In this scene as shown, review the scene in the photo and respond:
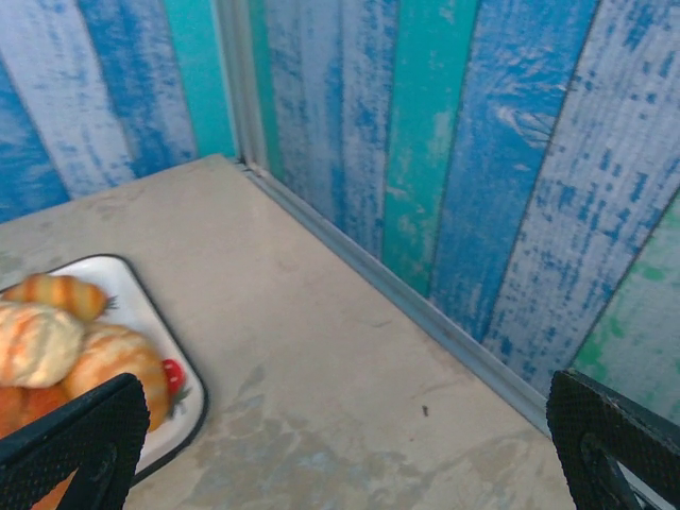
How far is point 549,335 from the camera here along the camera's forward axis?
359 mm

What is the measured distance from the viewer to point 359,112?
447 millimetres

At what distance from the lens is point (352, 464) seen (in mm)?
308

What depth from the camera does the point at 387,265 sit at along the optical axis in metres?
0.527

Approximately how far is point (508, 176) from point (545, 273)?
0.277 ft

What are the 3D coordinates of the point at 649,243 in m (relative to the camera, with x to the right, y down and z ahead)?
(0.197, -0.006, 0.262)

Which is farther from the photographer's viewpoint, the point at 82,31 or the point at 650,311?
the point at 82,31

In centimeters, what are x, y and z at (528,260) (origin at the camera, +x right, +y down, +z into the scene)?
(15.7, 0.7, 34.5)

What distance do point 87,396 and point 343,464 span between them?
0.879 ft

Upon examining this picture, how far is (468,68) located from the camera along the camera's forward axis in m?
0.318

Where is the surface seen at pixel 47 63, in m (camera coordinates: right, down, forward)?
(-0.345, -0.223, 0.485)

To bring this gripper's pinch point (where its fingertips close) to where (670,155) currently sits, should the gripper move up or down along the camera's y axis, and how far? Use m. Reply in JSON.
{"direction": "up", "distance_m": 0.088}

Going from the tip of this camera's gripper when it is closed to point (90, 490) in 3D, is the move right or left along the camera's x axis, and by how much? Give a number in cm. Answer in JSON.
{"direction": "left", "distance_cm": 5.0}

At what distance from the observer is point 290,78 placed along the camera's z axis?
0.534m

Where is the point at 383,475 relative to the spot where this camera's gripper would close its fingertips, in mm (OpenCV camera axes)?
(30, 130, 207)

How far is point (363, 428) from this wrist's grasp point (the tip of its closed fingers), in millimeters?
257

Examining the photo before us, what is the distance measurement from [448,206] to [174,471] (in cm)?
31.7

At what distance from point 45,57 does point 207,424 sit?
0.461 m

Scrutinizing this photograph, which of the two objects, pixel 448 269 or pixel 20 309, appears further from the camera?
pixel 448 269

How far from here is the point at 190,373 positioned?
349 millimetres

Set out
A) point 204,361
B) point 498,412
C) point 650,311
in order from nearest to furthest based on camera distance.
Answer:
point 650,311, point 498,412, point 204,361

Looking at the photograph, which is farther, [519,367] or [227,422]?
[519,367]

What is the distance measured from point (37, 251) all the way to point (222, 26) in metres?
0.377

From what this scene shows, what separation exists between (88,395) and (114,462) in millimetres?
16

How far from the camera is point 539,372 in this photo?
387 mm

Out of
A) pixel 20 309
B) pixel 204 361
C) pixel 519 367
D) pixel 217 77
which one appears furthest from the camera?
pixel 217 77

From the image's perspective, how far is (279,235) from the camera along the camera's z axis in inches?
20.08
